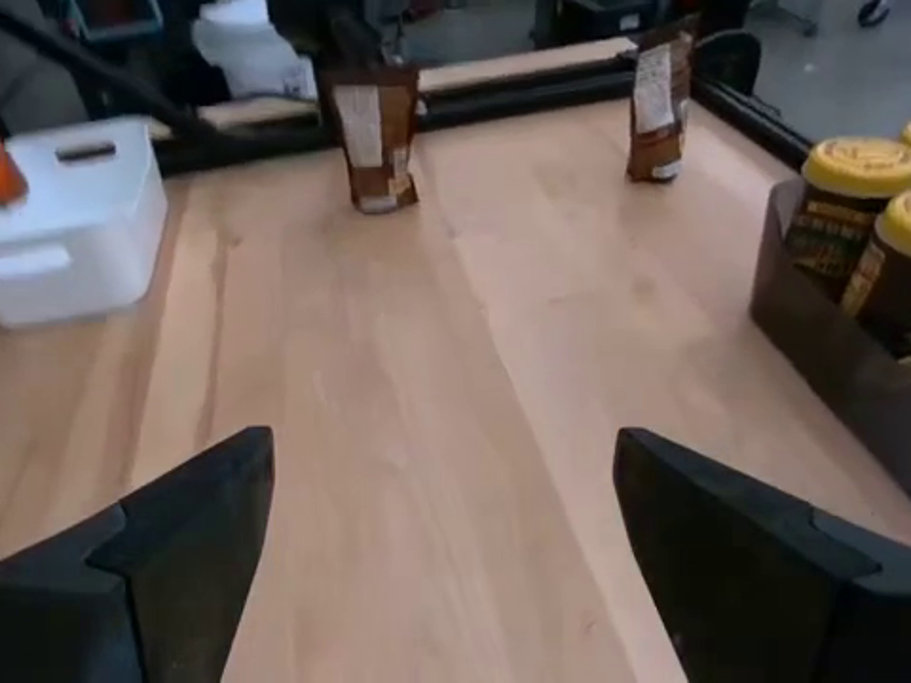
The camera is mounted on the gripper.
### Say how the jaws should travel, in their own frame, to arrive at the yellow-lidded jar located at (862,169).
22.7 cm right / 3.0 cm up / 22.1 cm forward

